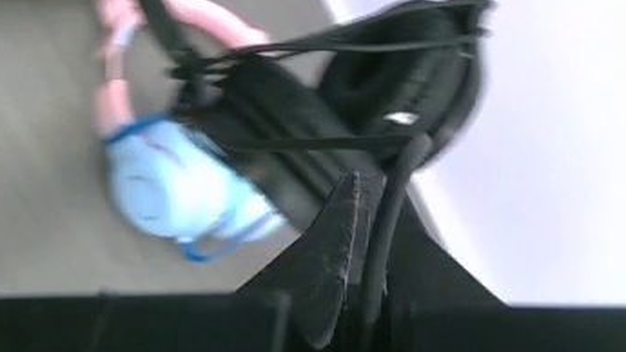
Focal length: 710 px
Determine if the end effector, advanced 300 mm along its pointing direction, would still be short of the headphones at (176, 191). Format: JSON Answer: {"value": false}
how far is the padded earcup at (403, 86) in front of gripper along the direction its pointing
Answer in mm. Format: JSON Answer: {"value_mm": 84}
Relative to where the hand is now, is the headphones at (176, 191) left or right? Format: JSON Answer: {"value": "left"}
